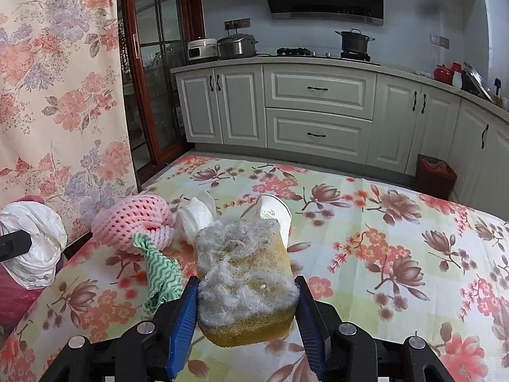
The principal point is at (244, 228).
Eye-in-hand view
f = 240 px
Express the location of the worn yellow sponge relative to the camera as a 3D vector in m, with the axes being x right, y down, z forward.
(0.001, 0.030, 0.106)
